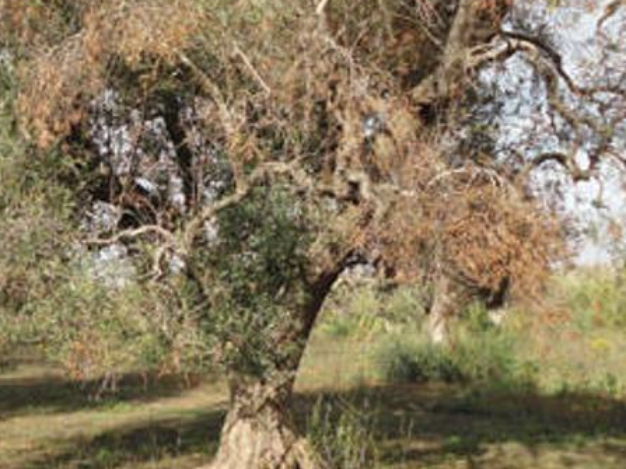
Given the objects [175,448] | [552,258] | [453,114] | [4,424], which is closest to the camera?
[552,258]

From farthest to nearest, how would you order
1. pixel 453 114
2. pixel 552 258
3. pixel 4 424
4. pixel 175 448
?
pixel 4 424 → pixel 175 448 → pixel 453 114 → pixel 552 258

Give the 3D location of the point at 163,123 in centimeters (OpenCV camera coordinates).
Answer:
(-200, -147, 1181)

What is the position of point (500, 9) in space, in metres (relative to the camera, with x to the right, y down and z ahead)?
(2.33, -2.82, 11.35)

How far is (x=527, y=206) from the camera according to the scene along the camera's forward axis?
9.47 metres

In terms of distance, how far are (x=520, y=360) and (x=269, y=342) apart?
14624mm

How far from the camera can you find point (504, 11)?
11.5 metres

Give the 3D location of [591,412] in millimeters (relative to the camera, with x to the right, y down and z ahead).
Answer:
(5824, 3725, 19663)

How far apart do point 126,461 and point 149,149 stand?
621cm

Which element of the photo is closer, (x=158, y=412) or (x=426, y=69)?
(x=426, y=69)

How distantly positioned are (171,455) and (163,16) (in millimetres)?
8671

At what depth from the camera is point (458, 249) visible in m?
9.04

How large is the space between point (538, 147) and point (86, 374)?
6361mm

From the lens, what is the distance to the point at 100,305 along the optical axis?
9468mm

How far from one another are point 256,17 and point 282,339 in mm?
3886

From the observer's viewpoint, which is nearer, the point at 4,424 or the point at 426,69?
the point at 426,69

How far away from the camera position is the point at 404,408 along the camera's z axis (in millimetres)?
21078

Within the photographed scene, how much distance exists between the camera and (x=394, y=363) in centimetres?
2642

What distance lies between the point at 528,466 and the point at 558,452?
4.47ft

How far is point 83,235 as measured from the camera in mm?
10266

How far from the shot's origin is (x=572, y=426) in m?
18.4

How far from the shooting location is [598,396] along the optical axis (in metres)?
20.7

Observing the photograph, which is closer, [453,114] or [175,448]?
[453,114]
